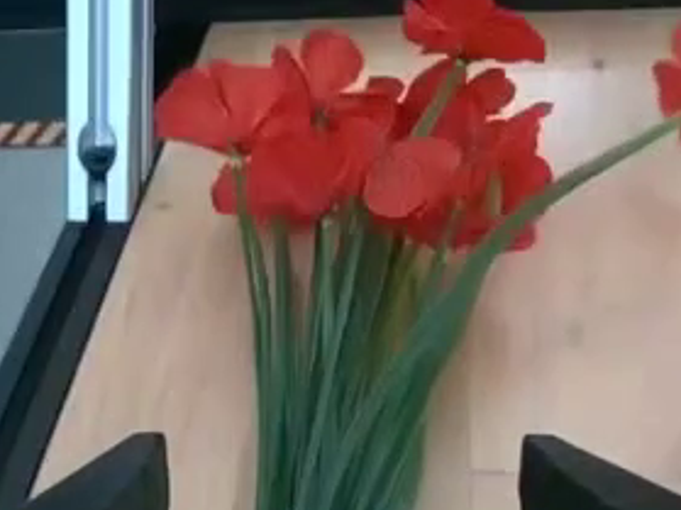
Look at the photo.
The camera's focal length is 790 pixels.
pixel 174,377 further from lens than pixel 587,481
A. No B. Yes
B. Yes
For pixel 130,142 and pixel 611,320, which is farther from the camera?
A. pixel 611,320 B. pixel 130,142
B. pixel 130,142
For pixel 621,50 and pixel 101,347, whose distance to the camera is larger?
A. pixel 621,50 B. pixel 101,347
A. pixel 621,50
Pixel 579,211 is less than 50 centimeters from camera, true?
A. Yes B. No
A. Yes
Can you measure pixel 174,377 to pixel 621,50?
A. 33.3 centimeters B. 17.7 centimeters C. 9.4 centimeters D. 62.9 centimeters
B. 17.7 centimeters
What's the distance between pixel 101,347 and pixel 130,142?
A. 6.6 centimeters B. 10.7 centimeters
A. 6.6 centimeters
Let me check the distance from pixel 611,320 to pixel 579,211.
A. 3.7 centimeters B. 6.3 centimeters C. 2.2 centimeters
A. 3.7 centimeters
